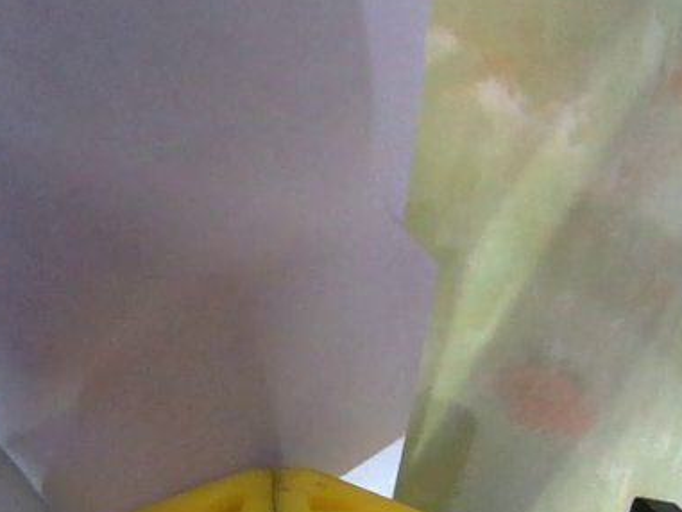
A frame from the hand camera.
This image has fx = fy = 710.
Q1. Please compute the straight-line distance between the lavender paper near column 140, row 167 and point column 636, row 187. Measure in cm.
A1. 13.4 cm

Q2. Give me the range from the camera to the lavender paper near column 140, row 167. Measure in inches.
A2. 2.6 in

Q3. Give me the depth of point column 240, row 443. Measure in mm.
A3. 88 mm

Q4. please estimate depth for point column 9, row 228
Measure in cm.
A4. 5.8 cm

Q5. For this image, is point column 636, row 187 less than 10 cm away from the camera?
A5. nope

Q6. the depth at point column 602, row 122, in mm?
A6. 144 mm

